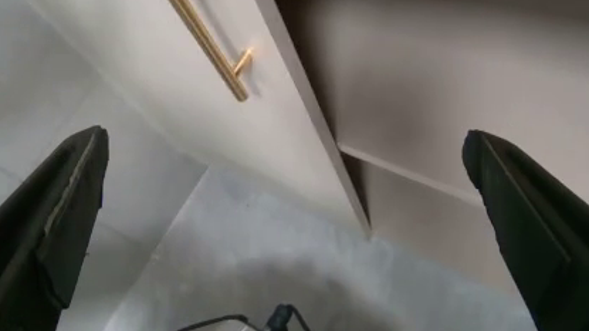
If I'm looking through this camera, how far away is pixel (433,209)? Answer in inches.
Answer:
28 in
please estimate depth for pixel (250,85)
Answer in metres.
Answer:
0.44 m
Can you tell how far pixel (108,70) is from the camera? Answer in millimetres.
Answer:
690 mm
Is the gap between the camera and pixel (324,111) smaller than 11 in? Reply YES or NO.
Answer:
NO
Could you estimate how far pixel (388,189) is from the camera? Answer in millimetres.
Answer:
734 mm
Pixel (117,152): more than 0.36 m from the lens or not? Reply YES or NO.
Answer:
YES
